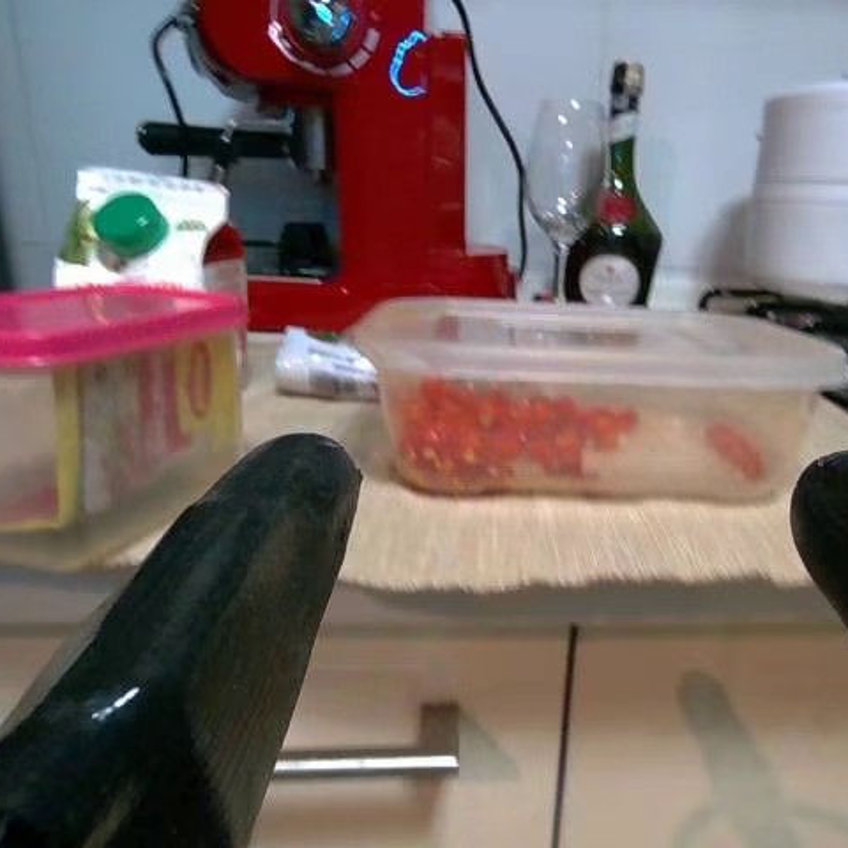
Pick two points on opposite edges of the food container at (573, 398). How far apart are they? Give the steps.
True size ~ 15.7 cm
Opposite edges: (382, 394), (811, 405)
Size in the image = sqrt((811 - 382)**2 + (405 - 394)**2) = 429 px
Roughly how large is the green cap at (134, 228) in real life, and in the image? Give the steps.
True size ~ 2.8 cm
Opposite edges: (110, 201), (152, 249)
Size in the image = sqrt((152 - 110)**2 + (249 - 201)**2) = 64 px
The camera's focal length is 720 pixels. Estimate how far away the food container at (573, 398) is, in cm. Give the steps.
Depth = focal length * true size / size in the image = 720 * 15.7 / 429 = 26.3 cm
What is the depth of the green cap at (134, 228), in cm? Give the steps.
Depth = focal length * true size / size in the image = 720 * 2.8 / 64 = 31.5 cm
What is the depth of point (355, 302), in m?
0.57
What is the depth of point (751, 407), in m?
0.26
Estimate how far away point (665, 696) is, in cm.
29.0
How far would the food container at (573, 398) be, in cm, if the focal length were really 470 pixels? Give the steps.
Depth = focal length * true size / size in the image = 470 * 15.7 / 429 = 17.2 cm
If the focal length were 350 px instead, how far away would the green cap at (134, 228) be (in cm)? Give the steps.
Depth = focal length * true size / size in the image = 350 * 2.8 / 64 = 15.3 cm
